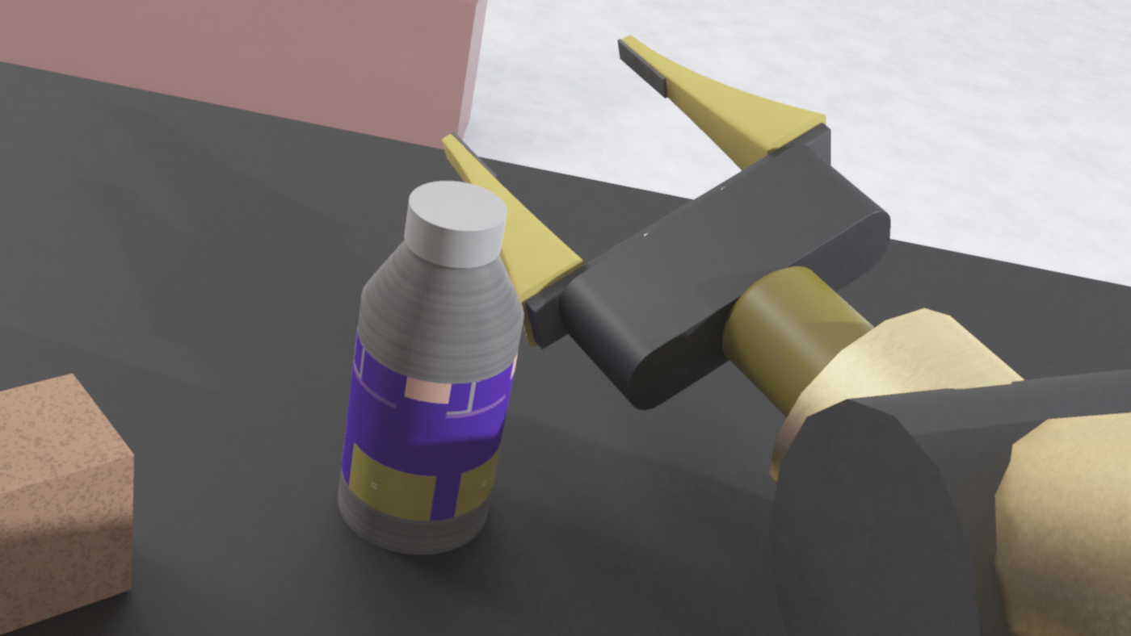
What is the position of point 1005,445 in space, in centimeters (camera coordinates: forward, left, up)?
(41.0, -11.9, -3.5)

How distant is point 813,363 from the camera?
48.5 cm

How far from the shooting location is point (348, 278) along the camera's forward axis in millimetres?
635

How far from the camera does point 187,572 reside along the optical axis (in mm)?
478

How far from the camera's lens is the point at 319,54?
2.042 meters

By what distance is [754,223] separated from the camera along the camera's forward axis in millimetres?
529

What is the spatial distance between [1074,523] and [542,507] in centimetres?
21.9

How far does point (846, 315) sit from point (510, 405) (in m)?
0.145

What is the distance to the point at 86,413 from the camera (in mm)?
448

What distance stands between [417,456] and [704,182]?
1.773 m

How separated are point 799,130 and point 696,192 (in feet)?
5.373

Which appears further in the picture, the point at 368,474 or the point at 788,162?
the point at 788,162

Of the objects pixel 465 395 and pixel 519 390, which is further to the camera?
pixel 519 390

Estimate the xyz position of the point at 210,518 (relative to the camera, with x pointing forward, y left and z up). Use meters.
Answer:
(0.500, 0.117, -0.066)

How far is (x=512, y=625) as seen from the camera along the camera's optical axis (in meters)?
0.482

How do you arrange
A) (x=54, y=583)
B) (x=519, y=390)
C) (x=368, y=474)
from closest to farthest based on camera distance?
1. (x=54, y=583)
2. (x=368, y=474)
3. (x=519, y=390)

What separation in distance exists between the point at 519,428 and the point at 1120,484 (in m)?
0.267

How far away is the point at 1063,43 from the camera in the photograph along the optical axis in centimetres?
298.7

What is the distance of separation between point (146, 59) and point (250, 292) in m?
1.562

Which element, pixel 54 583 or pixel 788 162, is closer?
pixel 54 583

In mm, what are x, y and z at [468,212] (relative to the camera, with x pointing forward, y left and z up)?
(457, 29, 32)

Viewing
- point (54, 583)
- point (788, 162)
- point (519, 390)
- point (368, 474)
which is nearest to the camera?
point (54, 583)

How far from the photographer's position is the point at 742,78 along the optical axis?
2.565 meters
